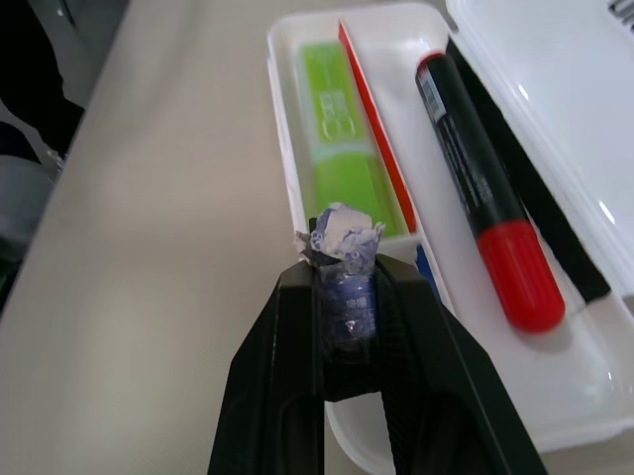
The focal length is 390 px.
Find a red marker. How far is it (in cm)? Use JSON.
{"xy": [525, 284], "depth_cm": 11.9}
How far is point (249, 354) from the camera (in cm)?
6.7
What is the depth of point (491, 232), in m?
0.130
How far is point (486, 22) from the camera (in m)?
0.170
